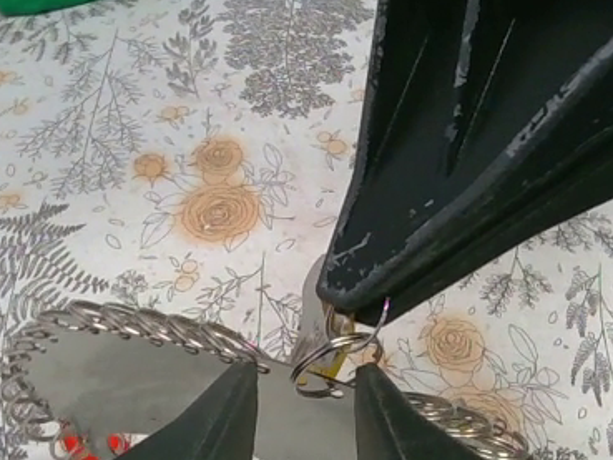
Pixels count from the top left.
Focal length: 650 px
Input: Say the depth of pixel <173, 97>. Answer in mm.
Output: Its depth is about 409 millimetres.
Input: What's the as-the-crow-flies distance from pixel <449, 329> to pixel <269, 63>? Answer in mm.
Output: I'd say 219 millimetres.
Input: Tell me which of pixel <567, 44> and pixel <269, 63> sits nearer to the lens.
Output: I'd say pixel <567, 44>.
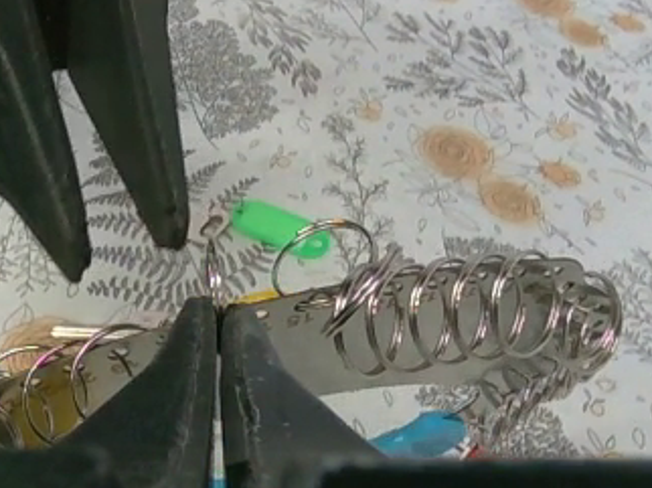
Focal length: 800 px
Input: Say the depth of pixel <549, 53>. Answer in mm.
Output: Its depth is about 505 millimetres.
Input: What's the as-the-crow-flies distance from pixel <598, 100> to pixel <549, 53>? Answer in mm.
Output: I'd say 47 millimetres.
Input: Tell me which of pixel <144, 284> and pixel <509, 175> sits nearer to the lens.
Output: I'd say pixel <144, 284>.
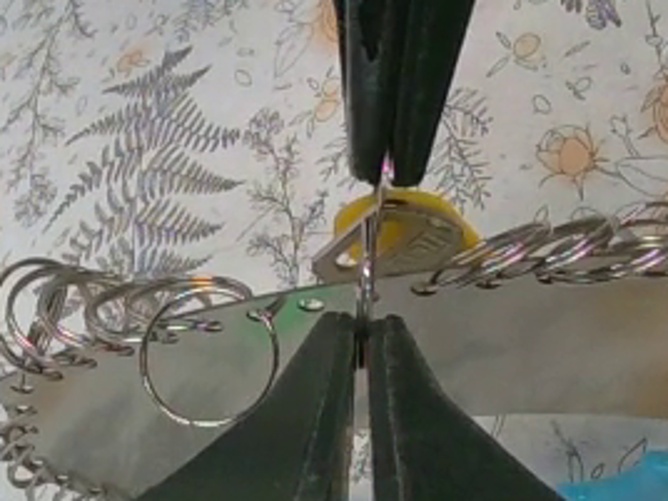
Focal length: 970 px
Input: Say the depth of pixel <509, 18>. Answer in mm.
Output: Its depth is about 320 millimetres.
Input: What's the as-the-crow-flies distance from pixel <539, 282> to pixel <108, 427>? Answer in mm.
Output: I'd say 90 millimetres.
Input: Tell me which of pixel <243, 113> and pixel <594, 285> sits nearer to the lens.
Output: I'd say pixel <594, 285>.
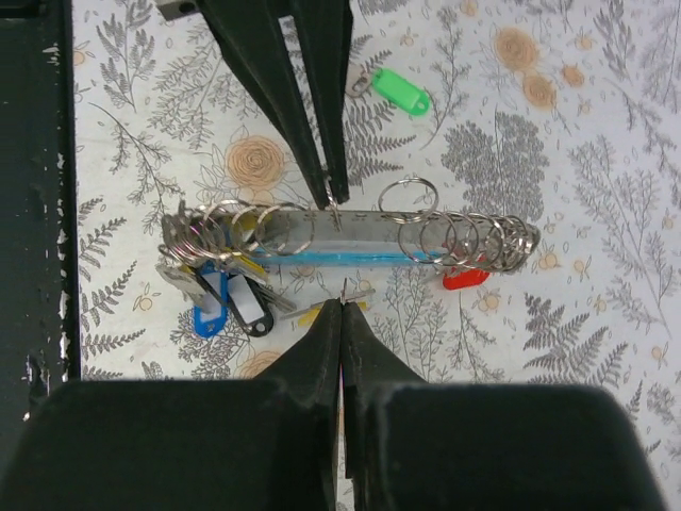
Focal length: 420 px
Input: Say the depth of pixel <645, 171>. Answer in mm.
Output: Its depth is about 342 millimetres.
Input: What's the as-the-crow-flies distance from pixel <166, 114> to pixel <614, 211>? Answer in mm.
Output: I'd say 344 millimetres.
Input: Tell me which of pixel <614, 211> and pixel <166, 114> sits nearer to the lens.
Output: I'd say pixel <166, 114>.
